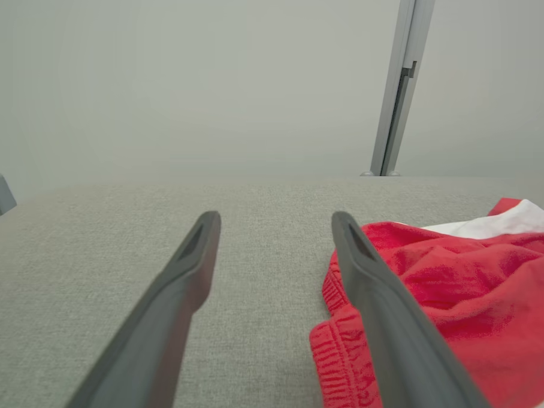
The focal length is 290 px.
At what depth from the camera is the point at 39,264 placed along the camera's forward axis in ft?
0.931

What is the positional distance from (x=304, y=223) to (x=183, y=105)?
495mm

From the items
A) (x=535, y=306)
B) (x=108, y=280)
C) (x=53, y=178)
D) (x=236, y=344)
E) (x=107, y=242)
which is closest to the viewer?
(x=535, y=306)

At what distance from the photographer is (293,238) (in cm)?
30.1

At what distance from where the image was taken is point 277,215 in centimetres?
34.0

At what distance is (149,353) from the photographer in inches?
2.38

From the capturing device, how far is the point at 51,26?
599mm

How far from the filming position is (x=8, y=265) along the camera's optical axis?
0.286 metres

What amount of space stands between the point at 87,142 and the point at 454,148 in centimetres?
91.4

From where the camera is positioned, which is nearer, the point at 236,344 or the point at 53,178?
the point at 236,344

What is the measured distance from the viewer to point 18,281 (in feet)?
0.865

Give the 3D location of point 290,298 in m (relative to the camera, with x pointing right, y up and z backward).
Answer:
(0.014, -0.075, -0.235)

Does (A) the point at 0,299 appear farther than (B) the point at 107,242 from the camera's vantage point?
No

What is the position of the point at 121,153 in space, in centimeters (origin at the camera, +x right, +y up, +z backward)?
(-37.4, 12.5, -74.5)

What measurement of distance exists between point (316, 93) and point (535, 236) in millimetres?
521

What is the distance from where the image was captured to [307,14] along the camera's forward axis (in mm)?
579

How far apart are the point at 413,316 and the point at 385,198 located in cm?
32.6

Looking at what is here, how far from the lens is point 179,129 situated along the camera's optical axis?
710 millimetres

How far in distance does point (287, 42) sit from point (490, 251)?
0.574 meters

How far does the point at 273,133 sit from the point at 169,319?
2.208 feet

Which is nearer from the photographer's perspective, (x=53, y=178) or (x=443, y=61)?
(x=443, y=61)

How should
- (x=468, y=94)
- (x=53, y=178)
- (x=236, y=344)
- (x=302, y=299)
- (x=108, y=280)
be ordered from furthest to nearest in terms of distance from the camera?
(x=53, y=178), (x=468, y=94), (x=108, y=280), (x=302, y=299), (x=236, y=344)

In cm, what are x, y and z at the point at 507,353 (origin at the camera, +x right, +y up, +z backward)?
(11.9, -7.6, -14.2)
